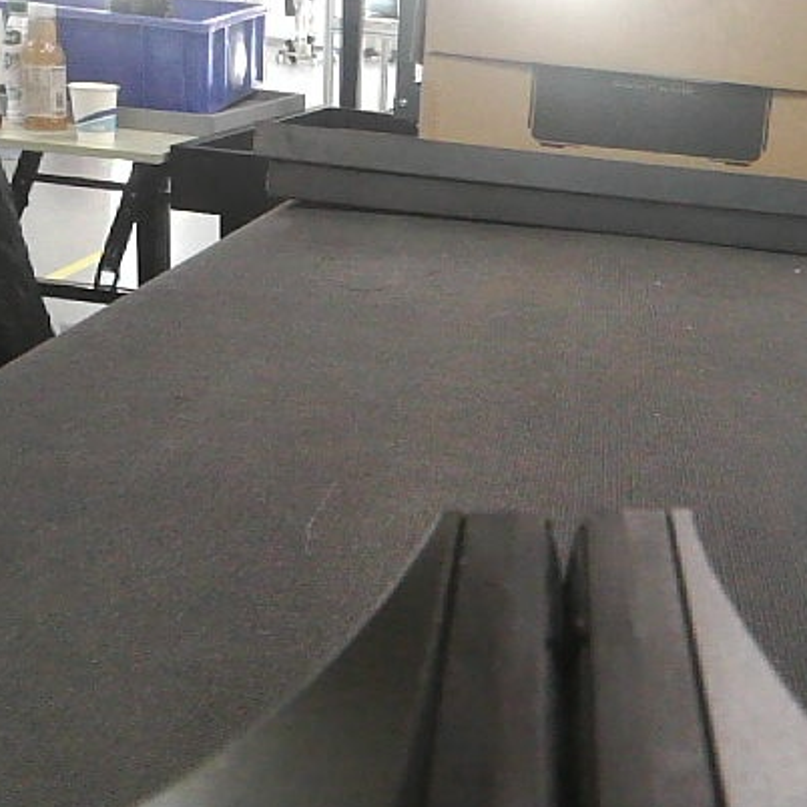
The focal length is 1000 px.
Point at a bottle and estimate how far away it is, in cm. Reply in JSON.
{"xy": [43, 67], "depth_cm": 167.8}
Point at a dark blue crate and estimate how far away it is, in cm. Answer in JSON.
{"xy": [135, 51], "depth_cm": 178.9}
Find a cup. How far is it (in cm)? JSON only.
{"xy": [93, 105], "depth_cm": 169.9}
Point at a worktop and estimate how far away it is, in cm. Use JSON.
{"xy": [123, 143], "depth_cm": 162.1}
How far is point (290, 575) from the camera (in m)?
0.402
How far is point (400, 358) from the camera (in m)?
0.652
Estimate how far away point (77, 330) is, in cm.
65.4
